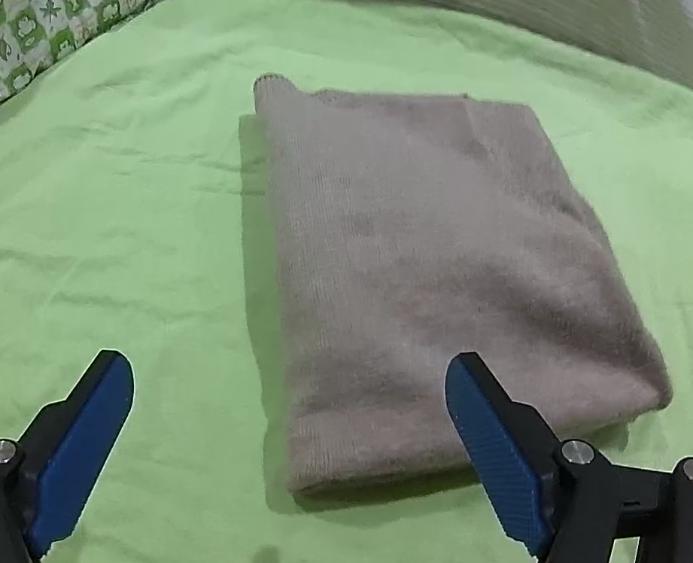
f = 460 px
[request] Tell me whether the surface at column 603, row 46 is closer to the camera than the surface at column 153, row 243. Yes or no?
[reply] no
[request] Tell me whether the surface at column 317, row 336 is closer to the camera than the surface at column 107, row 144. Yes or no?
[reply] yes
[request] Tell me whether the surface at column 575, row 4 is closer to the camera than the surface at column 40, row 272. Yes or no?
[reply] no
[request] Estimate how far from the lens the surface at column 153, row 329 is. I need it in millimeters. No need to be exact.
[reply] 271 millimeters
